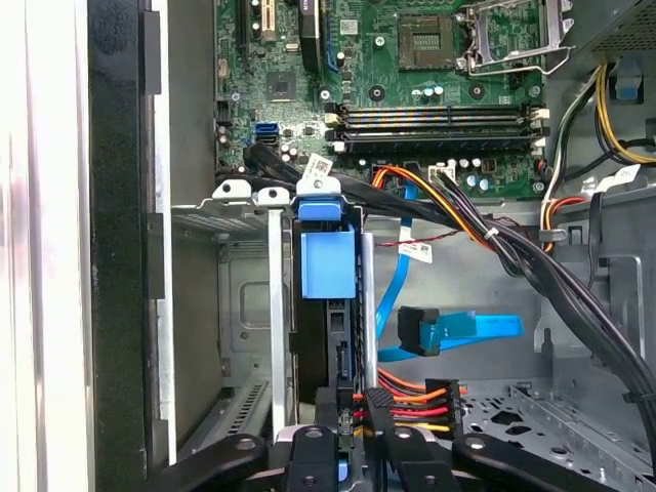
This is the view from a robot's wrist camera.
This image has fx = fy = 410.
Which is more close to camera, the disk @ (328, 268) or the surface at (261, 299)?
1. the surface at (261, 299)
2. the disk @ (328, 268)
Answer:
2
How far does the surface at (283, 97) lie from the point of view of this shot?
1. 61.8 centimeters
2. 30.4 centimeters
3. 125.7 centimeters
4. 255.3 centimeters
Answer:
2
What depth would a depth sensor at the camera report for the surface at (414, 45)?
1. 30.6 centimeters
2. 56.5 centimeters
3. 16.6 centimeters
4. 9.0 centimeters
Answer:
1
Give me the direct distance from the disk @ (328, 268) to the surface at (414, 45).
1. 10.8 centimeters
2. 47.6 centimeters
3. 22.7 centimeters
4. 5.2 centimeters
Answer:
3
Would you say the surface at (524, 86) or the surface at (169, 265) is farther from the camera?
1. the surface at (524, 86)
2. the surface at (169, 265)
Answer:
1
